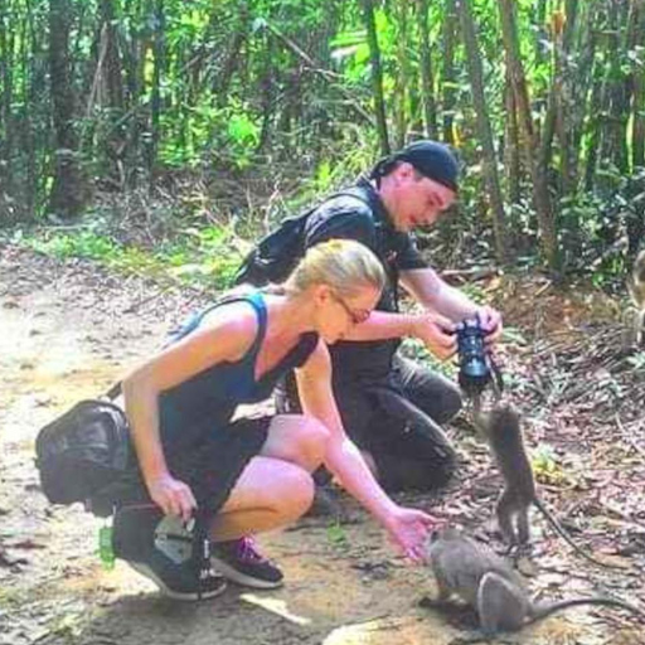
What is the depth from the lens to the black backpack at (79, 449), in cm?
358.6
